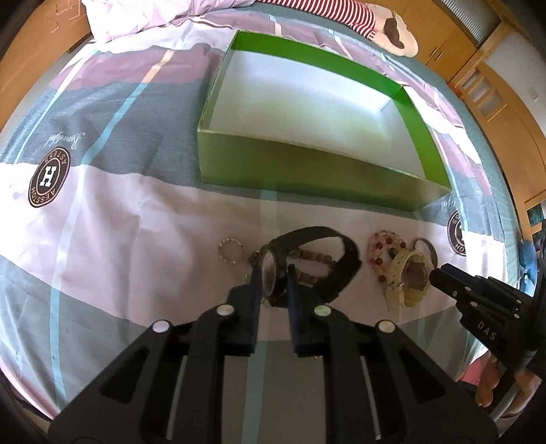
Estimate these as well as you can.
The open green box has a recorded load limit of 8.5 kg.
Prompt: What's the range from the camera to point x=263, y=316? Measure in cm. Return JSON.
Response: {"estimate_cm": 16.0}

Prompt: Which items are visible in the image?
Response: An open green box, a glossy black band, bracelet-like items, a striped cloth and black gripper parts.

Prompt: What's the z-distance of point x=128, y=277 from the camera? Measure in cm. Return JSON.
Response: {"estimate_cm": 13.9}

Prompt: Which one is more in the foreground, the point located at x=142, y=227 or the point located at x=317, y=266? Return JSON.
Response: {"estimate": "point located at x=142, y=227"}

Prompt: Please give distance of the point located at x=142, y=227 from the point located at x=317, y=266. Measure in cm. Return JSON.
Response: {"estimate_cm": 16.1}

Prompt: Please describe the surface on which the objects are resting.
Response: The objects are resting on a surface covered with a striped cloth in grey, white and muted pink tones.

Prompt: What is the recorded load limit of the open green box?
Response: 8.5 kg

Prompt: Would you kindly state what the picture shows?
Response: The picture shows black gripper jaws over a striped cloth bearing a glossy black band and several bracelet-like items, with an open green box behind them.

